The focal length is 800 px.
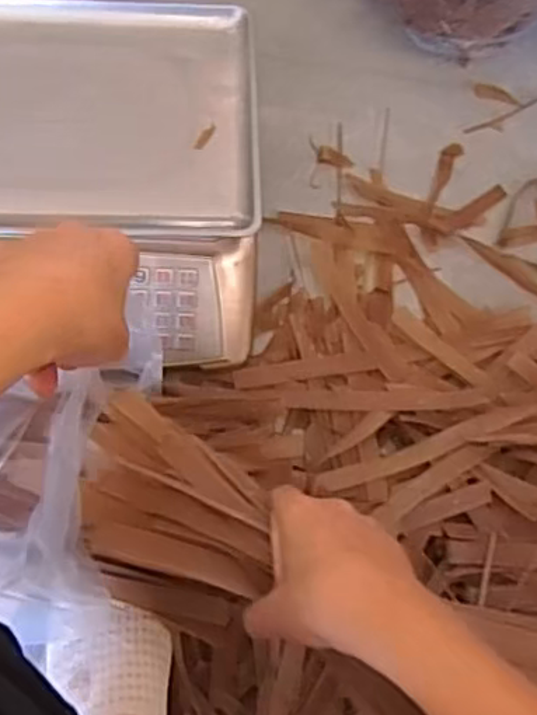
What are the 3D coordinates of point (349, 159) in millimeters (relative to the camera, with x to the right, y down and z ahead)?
(82, -202, 805)

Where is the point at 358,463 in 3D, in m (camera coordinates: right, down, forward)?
(0.075, 0.087, 0.705)

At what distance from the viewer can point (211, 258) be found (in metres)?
0.690

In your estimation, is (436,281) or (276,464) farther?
(436,281)

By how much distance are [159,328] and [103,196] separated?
123 millimetres

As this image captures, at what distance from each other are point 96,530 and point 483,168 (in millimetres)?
561

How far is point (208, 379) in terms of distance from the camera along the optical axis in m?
0.717

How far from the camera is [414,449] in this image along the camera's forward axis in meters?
0.705

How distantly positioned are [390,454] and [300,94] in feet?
1.255

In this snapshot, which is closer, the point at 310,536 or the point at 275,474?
the point at 310,536

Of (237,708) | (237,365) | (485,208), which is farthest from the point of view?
(485,208)

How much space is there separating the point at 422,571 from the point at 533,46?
22.37 inches

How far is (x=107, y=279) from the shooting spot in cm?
34.2

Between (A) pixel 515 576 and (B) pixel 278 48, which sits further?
(B) pixel 278 48

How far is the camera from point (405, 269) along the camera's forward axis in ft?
2.540

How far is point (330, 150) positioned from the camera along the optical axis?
0.803 m

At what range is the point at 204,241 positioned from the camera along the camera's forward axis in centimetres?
68.6

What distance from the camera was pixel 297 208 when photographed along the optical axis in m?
0.784

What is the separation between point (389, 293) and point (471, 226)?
0.120m

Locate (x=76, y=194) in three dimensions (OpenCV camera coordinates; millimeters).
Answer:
(-164, -139, 663)

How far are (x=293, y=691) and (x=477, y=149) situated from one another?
0.539 metres

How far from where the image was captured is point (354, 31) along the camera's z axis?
33.37 inches

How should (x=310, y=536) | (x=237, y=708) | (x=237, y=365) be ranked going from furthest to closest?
(x=237, y=365), (x=237, y=708), (x=310, y=536)
